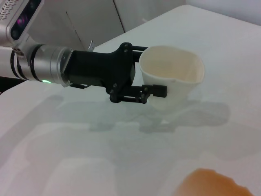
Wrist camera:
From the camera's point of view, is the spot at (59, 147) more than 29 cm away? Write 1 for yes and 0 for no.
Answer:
1
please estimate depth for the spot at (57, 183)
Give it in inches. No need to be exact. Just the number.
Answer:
15
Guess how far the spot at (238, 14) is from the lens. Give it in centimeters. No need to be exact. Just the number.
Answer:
61
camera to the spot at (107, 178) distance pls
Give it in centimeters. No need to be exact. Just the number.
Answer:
35
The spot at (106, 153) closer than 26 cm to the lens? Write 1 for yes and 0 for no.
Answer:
0
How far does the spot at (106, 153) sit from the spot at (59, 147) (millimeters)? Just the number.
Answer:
94
